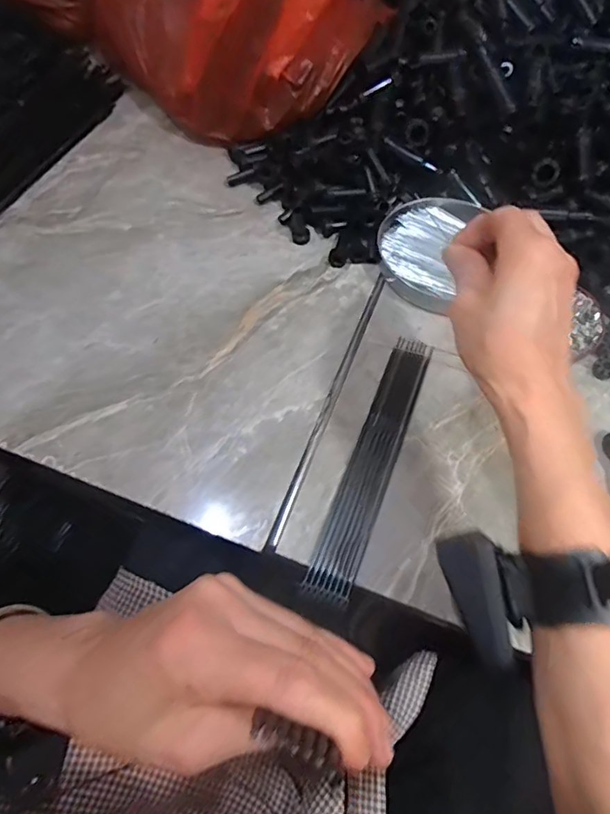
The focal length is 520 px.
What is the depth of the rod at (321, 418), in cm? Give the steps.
Edge pixels: (383, 274), (267, 553)
Physical span ≈ 26.1 cm
Span in pixels = √((383 - 267)² + (553 - 274)²) = 302 px
Depth = focal length × physical span / span in pixels = 520 × 26.1 / 302 = 44.9 cm
